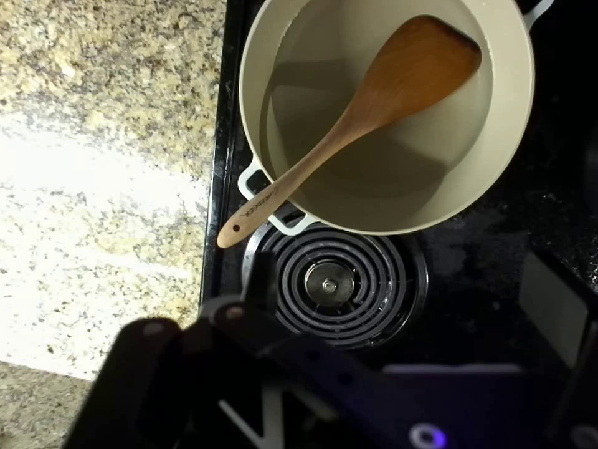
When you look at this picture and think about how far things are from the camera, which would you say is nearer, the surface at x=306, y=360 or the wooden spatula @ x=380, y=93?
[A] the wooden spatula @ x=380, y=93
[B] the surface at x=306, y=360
[B] the surface at x=306, y=360
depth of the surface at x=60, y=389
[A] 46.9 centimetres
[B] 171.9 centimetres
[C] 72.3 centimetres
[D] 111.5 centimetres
[C] 72.3 centimetres
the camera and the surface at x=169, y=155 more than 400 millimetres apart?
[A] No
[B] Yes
[B] Yes
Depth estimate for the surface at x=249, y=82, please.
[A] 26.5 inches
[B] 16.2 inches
[B] 16.2 inches
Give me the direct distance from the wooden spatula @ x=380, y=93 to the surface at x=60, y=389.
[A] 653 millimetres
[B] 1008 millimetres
[A] 653 millimetres
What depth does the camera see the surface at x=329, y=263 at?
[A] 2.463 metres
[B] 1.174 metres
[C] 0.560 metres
[C] 0.560 metres
